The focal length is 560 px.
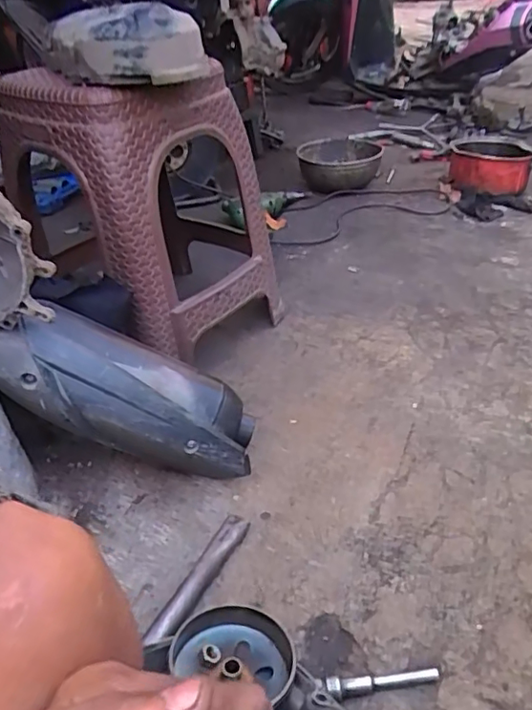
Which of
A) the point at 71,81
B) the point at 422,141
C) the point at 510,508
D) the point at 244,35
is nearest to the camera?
the point at 510,508

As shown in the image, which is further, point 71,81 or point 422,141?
point 422,141

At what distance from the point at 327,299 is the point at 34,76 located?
2.060ft

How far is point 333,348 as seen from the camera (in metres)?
1.008

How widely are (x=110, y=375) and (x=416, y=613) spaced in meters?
0.441

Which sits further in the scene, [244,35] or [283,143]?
[283,143]

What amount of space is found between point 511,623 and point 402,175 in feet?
4.972

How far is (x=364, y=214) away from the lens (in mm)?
1460

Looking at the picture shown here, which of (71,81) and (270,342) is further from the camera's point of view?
(270,342)

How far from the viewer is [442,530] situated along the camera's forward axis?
0.676 meters

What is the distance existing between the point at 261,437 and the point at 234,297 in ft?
0.835

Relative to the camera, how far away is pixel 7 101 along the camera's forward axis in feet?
2.776

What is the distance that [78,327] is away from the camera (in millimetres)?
697

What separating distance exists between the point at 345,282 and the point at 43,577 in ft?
3.380

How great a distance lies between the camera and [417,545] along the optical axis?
2.178 feet

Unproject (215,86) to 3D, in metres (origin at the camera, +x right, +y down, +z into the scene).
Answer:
(-0.079, -0.421, 0.879)

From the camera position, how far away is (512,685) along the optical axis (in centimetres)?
54.1

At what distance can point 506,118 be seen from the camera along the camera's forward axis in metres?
1.873

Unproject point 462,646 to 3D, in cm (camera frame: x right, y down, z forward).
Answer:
(20.4, 30.2, 57.2)

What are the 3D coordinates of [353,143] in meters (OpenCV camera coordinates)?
(0.266, -0.638, 1.682)

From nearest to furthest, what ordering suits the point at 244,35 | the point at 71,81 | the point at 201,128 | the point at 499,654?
the point at 499,654
the point at 71,81
the point at 201,128
the point at 244,35

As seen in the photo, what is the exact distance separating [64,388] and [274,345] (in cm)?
45.7

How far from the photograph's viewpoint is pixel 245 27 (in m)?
1.692
